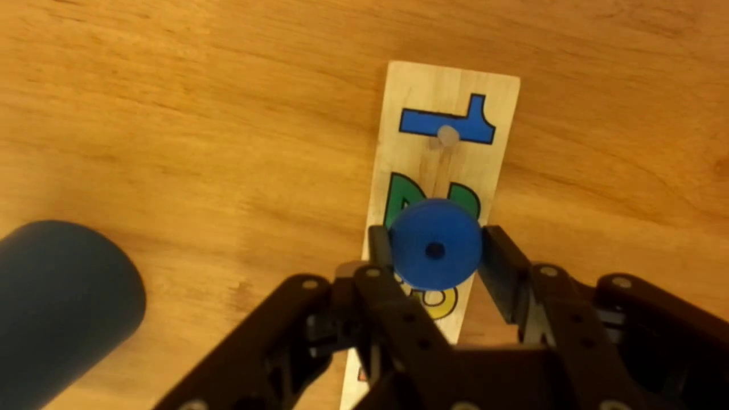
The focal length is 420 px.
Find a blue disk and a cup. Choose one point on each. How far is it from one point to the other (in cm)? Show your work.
Blue disk: pixel (436, 225), depth ≈ 16.2 cm
Cup: pixel (62, 307), depth ≈ 17.6 cm
Offset in the image plane ≈ 15.9 cm
Depth offset = 17.6 - 16.2 = 1.4 cm
Straight-line distance = √(offset in the image plane² + depth offset²) = √(15.9² + 1.4²) = 16.0 cm
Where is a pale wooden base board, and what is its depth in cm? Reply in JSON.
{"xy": [455, 93], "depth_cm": 17.4}
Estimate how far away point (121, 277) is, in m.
0.20
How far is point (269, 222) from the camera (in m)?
0.20
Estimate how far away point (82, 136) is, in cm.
19.1
